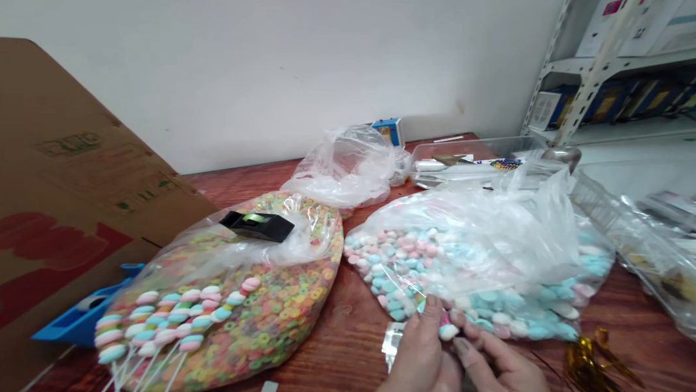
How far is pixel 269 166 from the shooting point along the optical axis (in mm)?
1299

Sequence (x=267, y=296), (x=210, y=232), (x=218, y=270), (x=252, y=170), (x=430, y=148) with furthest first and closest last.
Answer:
(x=252, y=170), (x=430, y=148), (x=210, y=232), (x=218, y=270), (x=267, y=296)

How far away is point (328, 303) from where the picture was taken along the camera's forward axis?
1.363ft

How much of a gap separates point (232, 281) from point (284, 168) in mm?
907

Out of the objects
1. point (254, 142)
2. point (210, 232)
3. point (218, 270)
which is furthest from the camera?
point (254, 142)

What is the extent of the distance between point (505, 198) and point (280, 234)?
47.6 cm

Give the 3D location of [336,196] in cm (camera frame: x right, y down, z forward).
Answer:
(-2.5, 0.1, 47.6)

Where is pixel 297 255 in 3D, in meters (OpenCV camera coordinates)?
(-0.094, 0.149, 0.397)

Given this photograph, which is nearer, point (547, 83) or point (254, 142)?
point (547, 83)

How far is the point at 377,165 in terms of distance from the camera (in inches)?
24.95

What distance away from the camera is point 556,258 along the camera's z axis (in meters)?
0.222

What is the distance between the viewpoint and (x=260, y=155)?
3.898 ft

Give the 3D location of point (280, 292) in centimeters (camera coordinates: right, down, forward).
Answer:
(-12.0, 23.2, 37.9)

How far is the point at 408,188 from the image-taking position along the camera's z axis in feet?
2.346

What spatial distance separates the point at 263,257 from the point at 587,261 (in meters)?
0.590

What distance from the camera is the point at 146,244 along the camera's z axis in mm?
649

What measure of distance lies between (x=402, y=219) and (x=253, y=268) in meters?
0.343

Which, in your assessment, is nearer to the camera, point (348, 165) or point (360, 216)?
point (360, 216)

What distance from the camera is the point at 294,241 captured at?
43.7 centimetres

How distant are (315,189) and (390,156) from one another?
0.263 metres

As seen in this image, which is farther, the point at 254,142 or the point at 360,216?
the point at 254,142

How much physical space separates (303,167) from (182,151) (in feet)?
2.814

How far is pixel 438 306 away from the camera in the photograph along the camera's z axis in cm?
22.6
